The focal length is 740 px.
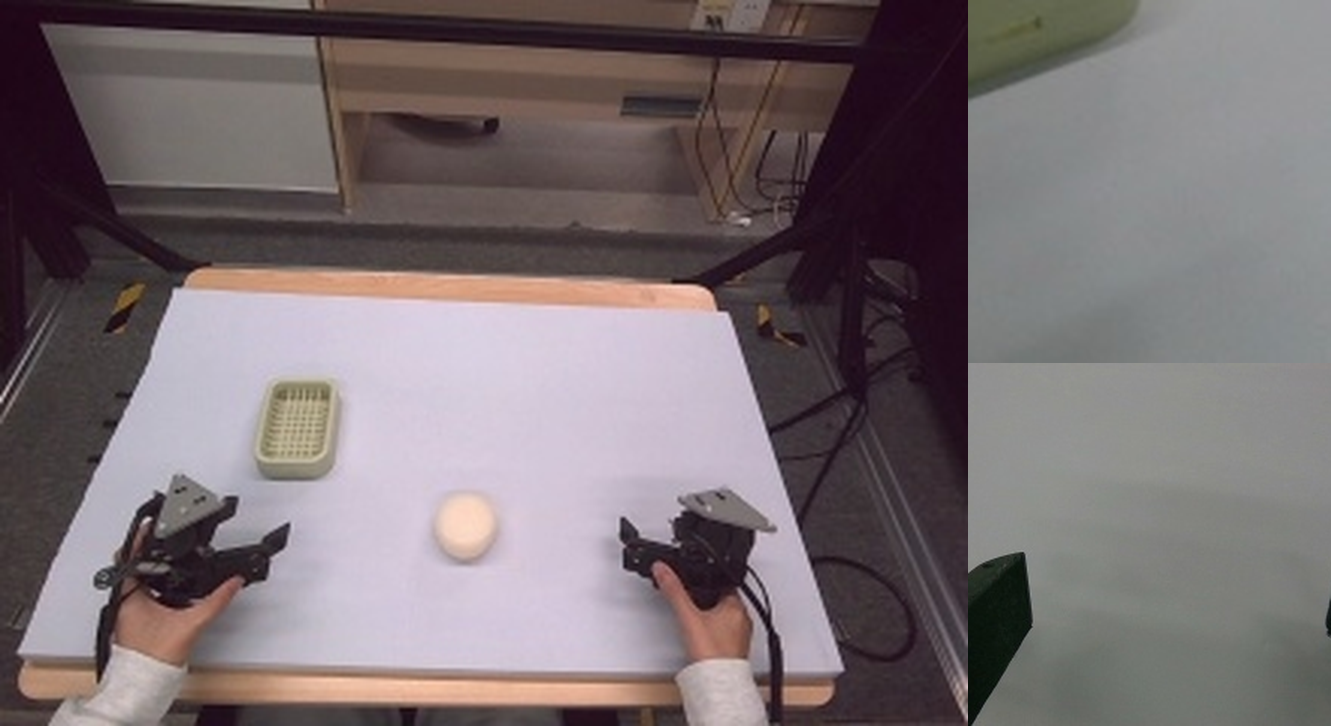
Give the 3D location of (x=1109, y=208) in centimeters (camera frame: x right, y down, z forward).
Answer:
(-0.9, 0.6, 15.8)

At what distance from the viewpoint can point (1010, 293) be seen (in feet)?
0.473

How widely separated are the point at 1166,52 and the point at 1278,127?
34 millimetres

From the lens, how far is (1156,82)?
7.07 inches

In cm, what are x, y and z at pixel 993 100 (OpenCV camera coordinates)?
(-3.7, -1.9, 17.1)

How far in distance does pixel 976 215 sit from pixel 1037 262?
1.7cm

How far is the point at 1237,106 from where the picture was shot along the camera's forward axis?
0.178 meters

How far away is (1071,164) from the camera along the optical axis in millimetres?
163

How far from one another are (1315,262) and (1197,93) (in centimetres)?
5.0

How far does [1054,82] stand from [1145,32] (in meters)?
0.030

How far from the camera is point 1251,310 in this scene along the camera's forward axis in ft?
0.490

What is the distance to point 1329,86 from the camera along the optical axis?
186 millimetres

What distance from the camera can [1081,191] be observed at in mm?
160

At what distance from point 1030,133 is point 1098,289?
1.63 inches

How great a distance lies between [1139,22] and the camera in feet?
0.626

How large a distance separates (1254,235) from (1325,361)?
1.14 inches

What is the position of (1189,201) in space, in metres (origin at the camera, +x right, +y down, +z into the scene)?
(0.008, 0.004, 0.162)

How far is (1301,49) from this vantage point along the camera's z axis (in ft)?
0.631
